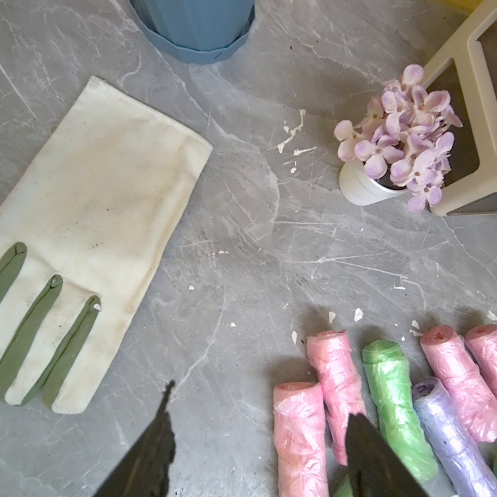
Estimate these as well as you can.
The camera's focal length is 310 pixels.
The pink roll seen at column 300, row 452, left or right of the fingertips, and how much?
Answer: right: 0.035 meters
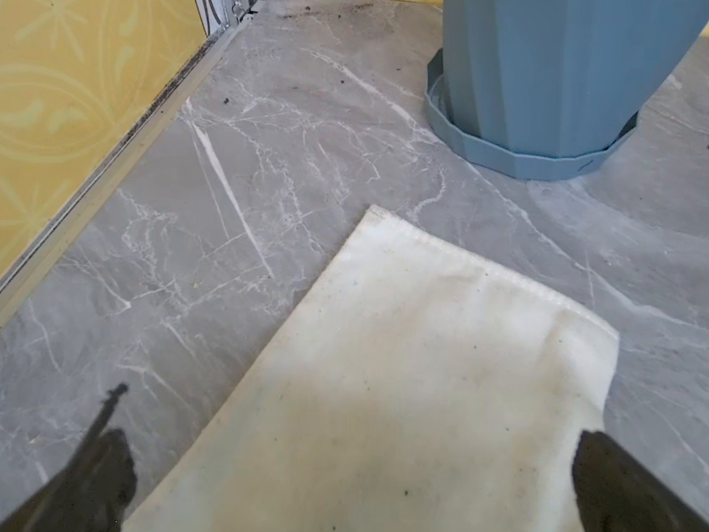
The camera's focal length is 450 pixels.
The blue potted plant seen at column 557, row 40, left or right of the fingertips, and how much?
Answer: right: 0.091 meters
